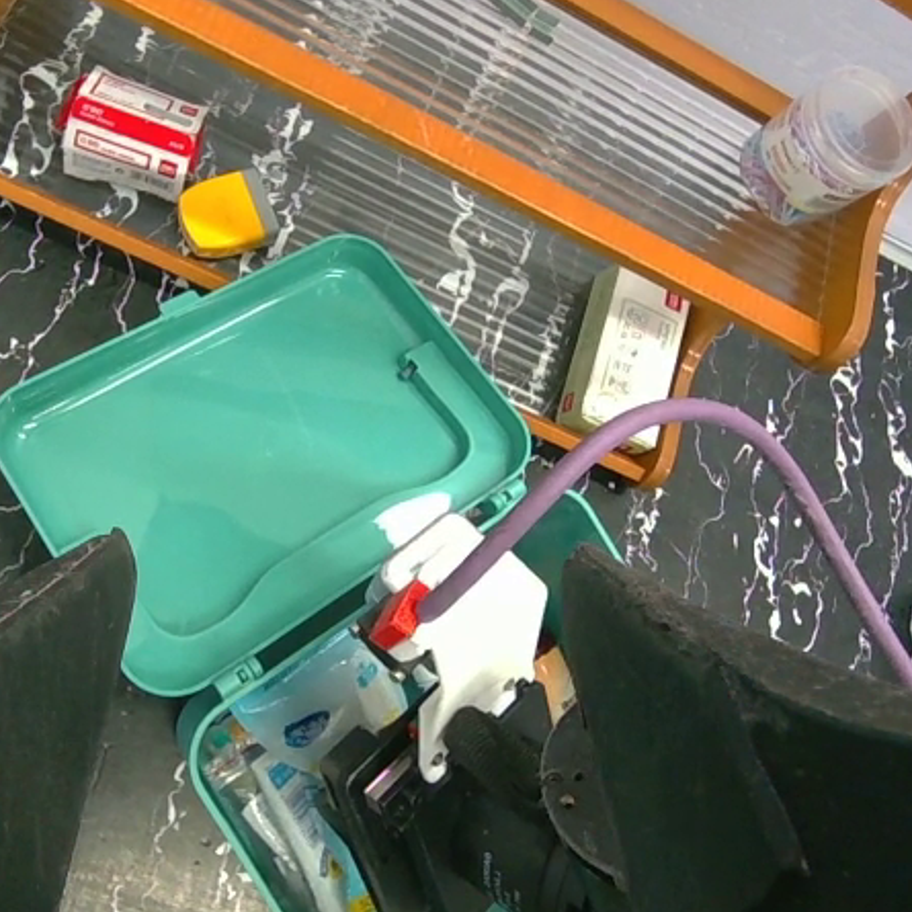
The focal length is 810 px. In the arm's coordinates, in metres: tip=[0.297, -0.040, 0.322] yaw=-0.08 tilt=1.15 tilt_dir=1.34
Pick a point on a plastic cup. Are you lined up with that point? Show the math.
Plastic cup: pixel (843, 140)
Spot straight below the gripper: (197, 619)
Error right in the picture ≈ 0.272 m
Error up in the picture ≈ 0.216 m
Picture right, in the arm's axes = (cos(yaw), sin(yaw)) = (cos(-0.08), sin(-0.08)) = (0.997, -0.080)
Picture up, in the arm's axes = (-sin(yaw), cos(yaw)) = (0.080, 0.997)
Move = error right × picture right + error up × picture up = 0.272 × (0.997, -0.080) + 0.216 × (0.080, 0.997) = (0.288, 0.194) m
New position = tip + move = (0.297, -0.040) + (0.288, 0.194) = (0.585, 0.154) m
Distance to move = √(0.288² + 0.194²) = 0.347 m
Lined up (within 0.02 m)? 0.347 ≥ 0.02, so no
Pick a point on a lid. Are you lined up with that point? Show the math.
Lid: pixel (277, 431)
Spot straight below the gripper: (197, 619)
Error right in the picture ≈ 0.036 m
Error up in the picture ≈ 0.090 m
Picture right, in the arm's axes = (cos(yaw), sin(yaw)) = (cos(-0.08), sin(-0.08)) = (0.997, -0.080)
Picture up, in the arm's axes = (-sin(yaw), cos(yaw)) = (0.080, 0.997)
Move = error right × picture right + error up × picture up = 0.036 × (0.997, -0.080) + 0.090 × (0.080, 0.997) = (0.043, 0.087) m
New position = tip + move = (0.297, -0.040) + (0.043, 0.087) = (0.340, 0.047) m
Distance to move = √(0.043² + 0.087²) = 0.097 m
Lined up (within 0.02 m)? 0.097 ≥ 0.02, so no
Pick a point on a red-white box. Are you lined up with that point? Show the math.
Red-white box: pixel (128, 134)
Spot straight below the gripper: (197, 619)
Error right in the picture ≈ -0.046 m
Error up in the picture ≈ 0.267 m
Picture right, in the arm's axes = (cos(yaw), sin(yaw)) = (cos(-0.08), sin(-0.08)) = (0.997, -0.080)
Picture up, in the arm's axes = (-sin(yaw), cos(yaw)) = (0.080, 0.997)
Move = error right × picture right + error up × picture up = -0.046 × (0.997, -0.080) + 0.267 × (0.080, 0.997) = (-0.025, 0.270) m
New position = tip + move = (0.297, -0.040) + (-0.025, 0.270) = (0.272, 0.230) m
Distance to move = √((-0.025)² + 0.270²) = 0.271 m
Lined up (within 0.02 m)? 0.271 ≥ 0.02, so no
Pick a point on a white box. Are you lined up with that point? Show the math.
White box: pixel (628, 345)
Spot straight below the gripper: (197, 619)
Error right in the picture ≈ 0.266 m
Error up in the picture ≈ 0.177 m
Picture right, in the arm's axes = (cos(yaw), sin(yaw)) = (cos(-0.08), sin(-0.08)) = (0.997, -0.080)
Picture up, in the arm's axes = (-sin(yaw), cos(yaw)) = (0.080, 0.997)
Move = error right × picture right + error up × picture up = 0.266 × (0.997, -0.080) + 0.177 × (0.080, 0.997) = (0.279, 0.155) m
New position = tip + move = (0.297, -0.040) + (0.279, 0.155) = (0.576, 0.115) m
Distance to move = √(0.279² + 0.155²) = 0.319 m
Lined up (within 0.02 m)? 0.319 ≥ 0.02, so no
